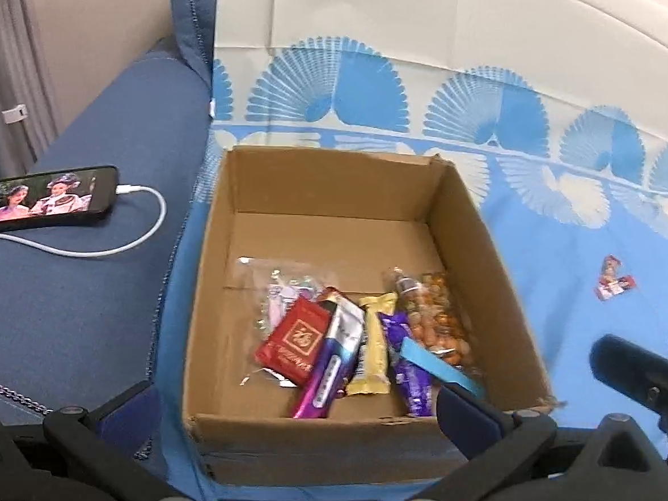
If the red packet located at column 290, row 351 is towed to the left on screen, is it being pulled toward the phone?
yes

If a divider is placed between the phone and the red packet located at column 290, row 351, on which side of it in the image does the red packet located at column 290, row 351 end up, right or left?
right

